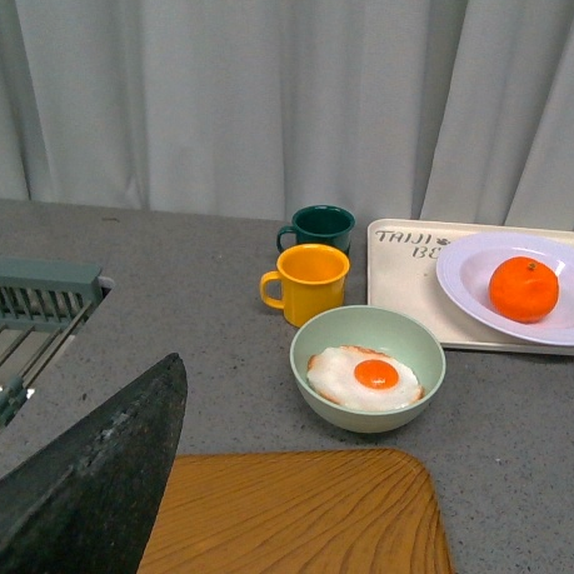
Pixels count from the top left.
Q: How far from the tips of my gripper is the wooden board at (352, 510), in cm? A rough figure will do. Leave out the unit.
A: 30
